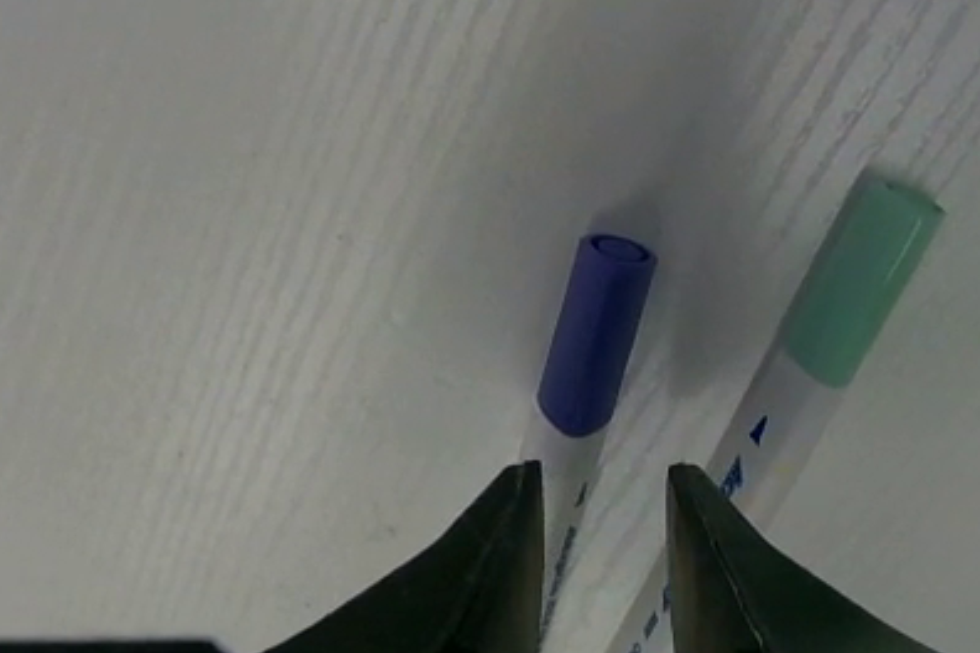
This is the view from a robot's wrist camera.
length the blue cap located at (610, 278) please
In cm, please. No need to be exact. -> Best guess, 3 centimeters.
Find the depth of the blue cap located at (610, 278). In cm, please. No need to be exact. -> I'd say 15 centimeters.
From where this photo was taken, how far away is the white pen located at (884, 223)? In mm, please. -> Its depth is about 142 millimeters.
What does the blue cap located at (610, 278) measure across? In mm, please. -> The blue cap located at (610, 278): about 12 millimeters.
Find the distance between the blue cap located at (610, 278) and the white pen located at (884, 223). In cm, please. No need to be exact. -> I get 4 centimeters.
